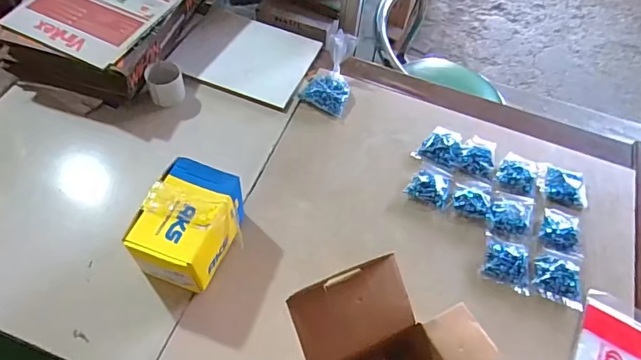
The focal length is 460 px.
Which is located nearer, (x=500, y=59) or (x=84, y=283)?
(x=84, y=283)

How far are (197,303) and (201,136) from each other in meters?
0.30

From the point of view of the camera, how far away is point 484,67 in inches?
92.70

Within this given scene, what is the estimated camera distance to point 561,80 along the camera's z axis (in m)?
2.36

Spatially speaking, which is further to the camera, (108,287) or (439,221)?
(439,221)

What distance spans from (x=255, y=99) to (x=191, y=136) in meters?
0.14

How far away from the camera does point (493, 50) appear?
7.955ft

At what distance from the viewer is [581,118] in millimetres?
1815

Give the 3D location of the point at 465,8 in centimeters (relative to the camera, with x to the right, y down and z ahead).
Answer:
(82.5, -97.2, 262.5)

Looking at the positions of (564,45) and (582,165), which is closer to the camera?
(582,165)

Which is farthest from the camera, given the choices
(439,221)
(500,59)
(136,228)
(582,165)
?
(500,59)

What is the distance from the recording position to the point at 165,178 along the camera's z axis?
2.067 feet

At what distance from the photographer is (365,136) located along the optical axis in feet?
2.69

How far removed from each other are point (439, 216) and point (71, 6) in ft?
2.36

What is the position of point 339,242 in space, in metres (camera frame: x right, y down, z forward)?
(0.029, 0.096, 0.714)

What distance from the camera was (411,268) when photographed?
68.7cm

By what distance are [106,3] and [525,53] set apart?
7.230 feet

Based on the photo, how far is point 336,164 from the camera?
78.8 centimetres

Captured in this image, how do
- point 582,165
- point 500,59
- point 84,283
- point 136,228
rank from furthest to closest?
point 500,59
point 582,165
point 84,283
point 136,228

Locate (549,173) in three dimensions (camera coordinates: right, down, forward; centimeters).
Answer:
(39.0, -1.1, 78.8)

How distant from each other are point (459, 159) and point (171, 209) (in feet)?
1.55

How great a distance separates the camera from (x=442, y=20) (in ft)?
8.31

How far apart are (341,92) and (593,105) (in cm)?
191.6
